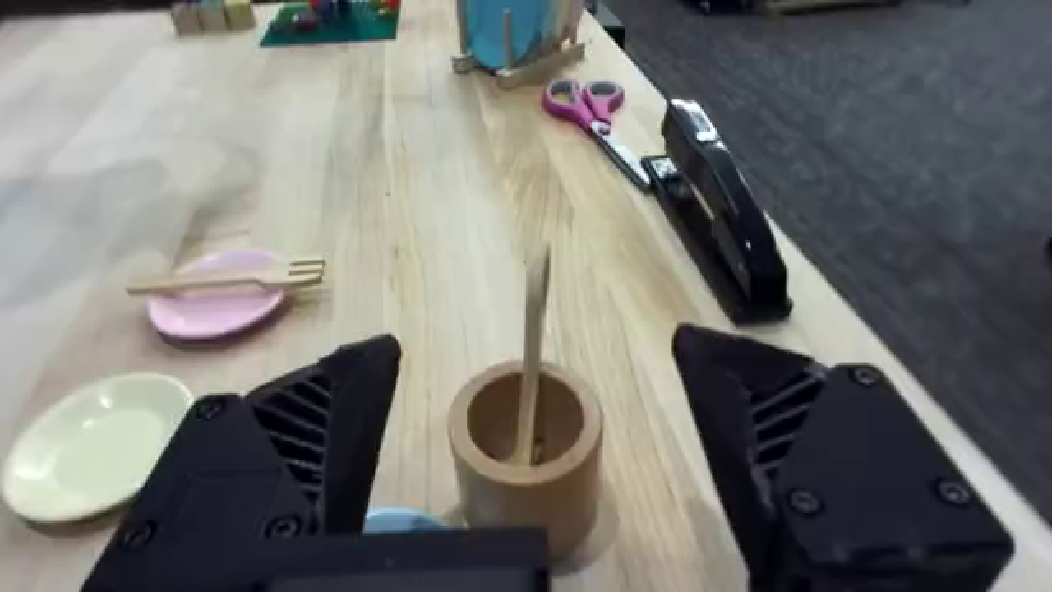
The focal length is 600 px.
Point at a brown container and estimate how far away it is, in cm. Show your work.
Pixel: (543, 494)
Endpoints: (454, 458), (599, 463)
Size in the image = √((599 − 454)² + (463 − 458)²) = 145 px
Physical size ≈ 5.2 cm
Depth = focal length × physical size ÷ size in the image = 600 × 5.2 ÷ 145 = 21.5 cm
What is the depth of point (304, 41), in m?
0.72
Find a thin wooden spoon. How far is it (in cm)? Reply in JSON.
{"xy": [535, 336], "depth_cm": 22.9}
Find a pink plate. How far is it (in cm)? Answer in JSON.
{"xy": [194, 313], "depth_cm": 35.1}
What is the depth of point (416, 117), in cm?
55.7
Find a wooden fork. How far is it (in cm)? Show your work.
Pixel: (301, 273)
Endpoints: (132, 294), (325, 269)
Size in the image = √((325 − 132)² + (294 − 269)²) = 195 px
Physical size ≈ 11.2 cm
Depth = focal length × physical size ÷ size in the image = 600 × 11.2 ÷ 195 = 34.5 cm
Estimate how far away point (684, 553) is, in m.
0.24
